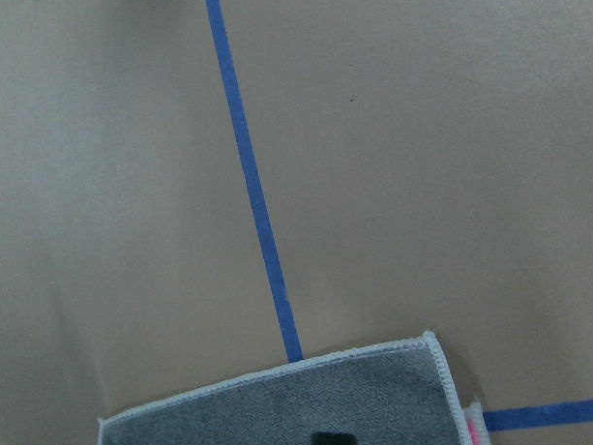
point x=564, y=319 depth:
8.7 inches
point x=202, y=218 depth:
11.8 inches
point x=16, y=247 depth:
14.3 inches
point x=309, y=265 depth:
10.6 inches
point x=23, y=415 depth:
13.8 inches
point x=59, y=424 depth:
13.3 inches
